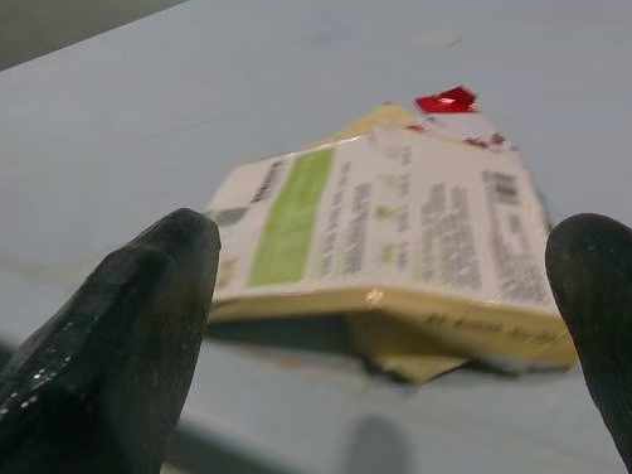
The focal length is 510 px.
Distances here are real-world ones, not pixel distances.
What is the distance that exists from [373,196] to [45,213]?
0.609ft

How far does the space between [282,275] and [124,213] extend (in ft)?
0.417

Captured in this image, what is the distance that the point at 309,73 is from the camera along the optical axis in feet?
1.352

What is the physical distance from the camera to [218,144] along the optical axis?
32.6 centimetres

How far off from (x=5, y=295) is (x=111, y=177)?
9.7 centimetres

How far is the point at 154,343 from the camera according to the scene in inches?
2.81

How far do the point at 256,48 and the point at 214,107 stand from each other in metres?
0.140

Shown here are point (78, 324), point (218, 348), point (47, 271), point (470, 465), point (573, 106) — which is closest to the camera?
point (78, 324)

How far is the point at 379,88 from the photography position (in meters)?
0.372

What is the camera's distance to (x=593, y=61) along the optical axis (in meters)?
0.372

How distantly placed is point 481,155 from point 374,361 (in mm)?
119

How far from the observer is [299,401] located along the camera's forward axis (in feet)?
0.575

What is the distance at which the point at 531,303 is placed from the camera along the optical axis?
0.552ft

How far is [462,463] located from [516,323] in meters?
0.046

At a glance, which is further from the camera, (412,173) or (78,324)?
(412,173)

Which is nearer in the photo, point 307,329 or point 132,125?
point 307,329

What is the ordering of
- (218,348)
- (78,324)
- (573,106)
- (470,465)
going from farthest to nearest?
(573,106), (218,348), (470,465), (78,324)

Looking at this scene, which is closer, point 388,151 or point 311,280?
point 311,280

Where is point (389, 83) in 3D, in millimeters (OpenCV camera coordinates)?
(56, -116, 377)

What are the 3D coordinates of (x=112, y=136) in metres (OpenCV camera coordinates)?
(-0.140, -0.069, 0.354)

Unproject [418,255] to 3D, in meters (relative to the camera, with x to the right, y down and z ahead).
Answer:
(0.037, 0.006, 0.182)

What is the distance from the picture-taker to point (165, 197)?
0.284 m

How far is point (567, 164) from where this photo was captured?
0.864 ft
